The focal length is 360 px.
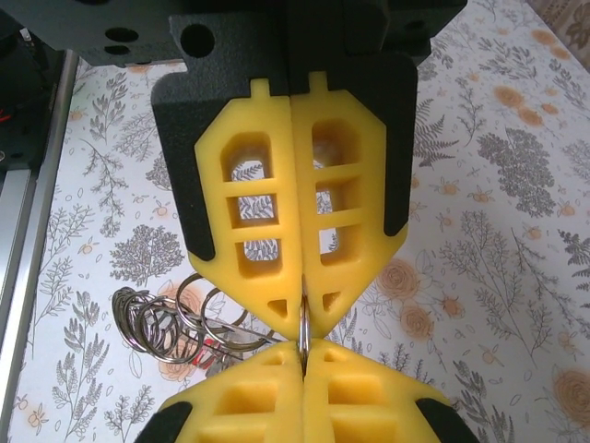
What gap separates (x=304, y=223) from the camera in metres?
0.083

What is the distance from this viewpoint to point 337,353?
0.081 metres

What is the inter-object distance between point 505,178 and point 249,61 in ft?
1.362

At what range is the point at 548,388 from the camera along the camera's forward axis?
0.961 feet

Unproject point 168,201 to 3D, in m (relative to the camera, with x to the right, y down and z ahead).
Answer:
(-0.126, -0.019, 0.351)

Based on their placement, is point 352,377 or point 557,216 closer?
point 352,377

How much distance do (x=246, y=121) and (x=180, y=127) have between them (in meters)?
0.013

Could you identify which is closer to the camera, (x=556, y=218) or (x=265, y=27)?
(x=265, y=27)

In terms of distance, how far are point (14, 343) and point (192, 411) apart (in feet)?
0.981

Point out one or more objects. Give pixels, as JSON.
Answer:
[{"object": "keyring", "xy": [302, 329]}]

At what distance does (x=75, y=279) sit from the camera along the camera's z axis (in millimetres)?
304

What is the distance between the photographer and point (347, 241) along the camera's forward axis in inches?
3.70

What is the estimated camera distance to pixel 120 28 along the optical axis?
0.074 meters

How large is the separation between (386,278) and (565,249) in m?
0.196

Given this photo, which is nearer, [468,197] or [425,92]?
[468,197]

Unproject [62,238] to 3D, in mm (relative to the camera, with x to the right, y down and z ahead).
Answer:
(-212, 16, 321)

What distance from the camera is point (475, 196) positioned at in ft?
1.274

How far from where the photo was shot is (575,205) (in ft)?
1.293
